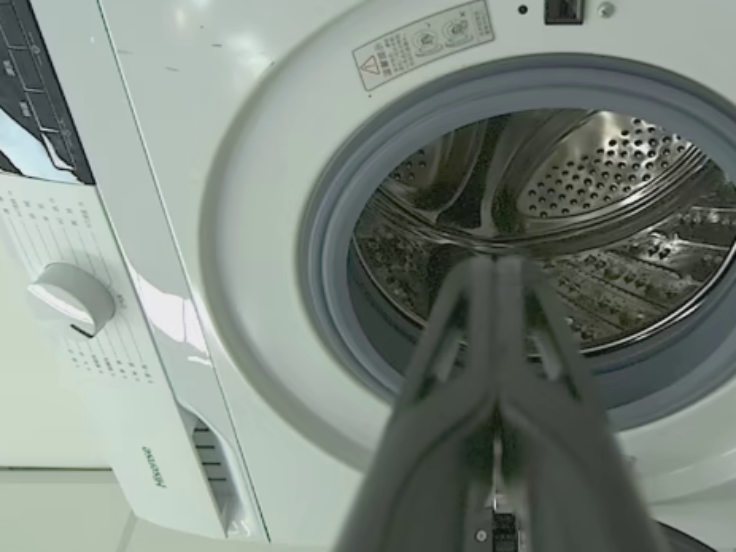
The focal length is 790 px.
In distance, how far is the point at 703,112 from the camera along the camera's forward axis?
43.1cm

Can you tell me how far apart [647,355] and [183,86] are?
0.416 metres

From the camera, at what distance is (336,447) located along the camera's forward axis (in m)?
0.657

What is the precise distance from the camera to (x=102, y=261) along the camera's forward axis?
555mm

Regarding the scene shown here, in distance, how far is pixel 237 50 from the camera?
430mm

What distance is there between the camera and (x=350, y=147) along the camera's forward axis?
1.579ft

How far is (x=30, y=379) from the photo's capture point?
1453mm

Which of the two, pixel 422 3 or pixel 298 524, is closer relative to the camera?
pixel 422 3

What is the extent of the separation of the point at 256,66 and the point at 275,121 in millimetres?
44

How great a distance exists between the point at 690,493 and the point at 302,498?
0.331 meters

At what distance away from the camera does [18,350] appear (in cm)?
140.8

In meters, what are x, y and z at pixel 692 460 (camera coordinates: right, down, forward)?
(0.271, 0.156, 0.636)

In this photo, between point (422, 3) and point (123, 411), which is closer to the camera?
point (422, 3)

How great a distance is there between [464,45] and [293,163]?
0.432ft

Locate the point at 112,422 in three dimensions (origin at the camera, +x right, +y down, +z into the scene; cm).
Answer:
(-20.4, 11.7, 67.3)

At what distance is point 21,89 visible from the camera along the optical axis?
47.7cm

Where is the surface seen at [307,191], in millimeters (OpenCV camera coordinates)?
(-38, -54, 506)

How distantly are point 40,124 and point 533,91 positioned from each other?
290 mm

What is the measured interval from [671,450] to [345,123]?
0.390m

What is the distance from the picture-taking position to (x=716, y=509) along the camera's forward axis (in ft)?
2.135
